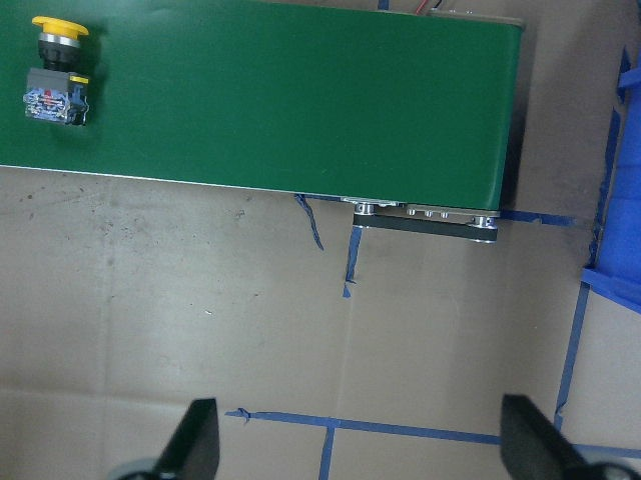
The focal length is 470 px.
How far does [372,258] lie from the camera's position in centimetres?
47.3

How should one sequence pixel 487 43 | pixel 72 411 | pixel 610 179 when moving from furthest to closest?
pixel 72 411
pixel 610 179
pixel 487 43

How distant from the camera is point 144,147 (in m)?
0.392

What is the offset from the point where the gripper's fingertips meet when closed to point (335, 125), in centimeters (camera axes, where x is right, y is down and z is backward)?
(-0.1, -15.3, -22.7)

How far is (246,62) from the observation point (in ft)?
1.254

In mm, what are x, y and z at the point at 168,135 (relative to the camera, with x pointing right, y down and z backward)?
(-129, -88, -390)

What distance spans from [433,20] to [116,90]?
10.48 inches

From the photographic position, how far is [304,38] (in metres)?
0.379

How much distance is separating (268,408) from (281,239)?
18.2cm

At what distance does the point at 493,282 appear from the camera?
0.474 m

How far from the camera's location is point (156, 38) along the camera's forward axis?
15.04 inches

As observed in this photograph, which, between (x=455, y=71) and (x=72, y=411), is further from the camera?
(x=72, y=411)

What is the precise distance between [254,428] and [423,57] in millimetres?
402

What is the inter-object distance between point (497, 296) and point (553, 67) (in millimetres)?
230

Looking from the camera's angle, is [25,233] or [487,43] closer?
[487,43]

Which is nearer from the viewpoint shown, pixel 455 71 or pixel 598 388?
pixel 455 71

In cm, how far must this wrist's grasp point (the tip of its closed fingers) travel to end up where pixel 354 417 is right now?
36.1

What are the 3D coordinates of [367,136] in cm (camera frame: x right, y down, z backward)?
(3.7, -8.6, -38.8)

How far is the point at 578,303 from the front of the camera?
476 millimetres

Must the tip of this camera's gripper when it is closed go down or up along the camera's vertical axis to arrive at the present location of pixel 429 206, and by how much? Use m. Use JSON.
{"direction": "up", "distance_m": 0.086}

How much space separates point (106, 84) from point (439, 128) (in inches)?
10.99

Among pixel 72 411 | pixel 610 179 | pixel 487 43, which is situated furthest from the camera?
pixel 72 411

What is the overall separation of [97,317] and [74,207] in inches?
4.56

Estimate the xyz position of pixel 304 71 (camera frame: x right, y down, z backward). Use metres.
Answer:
(-0.014, -0.138, -0.382)

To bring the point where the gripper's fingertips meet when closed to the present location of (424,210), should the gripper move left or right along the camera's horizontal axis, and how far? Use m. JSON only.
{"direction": "right", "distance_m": 0.074}

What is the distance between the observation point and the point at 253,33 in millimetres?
379

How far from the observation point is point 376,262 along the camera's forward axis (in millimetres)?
473
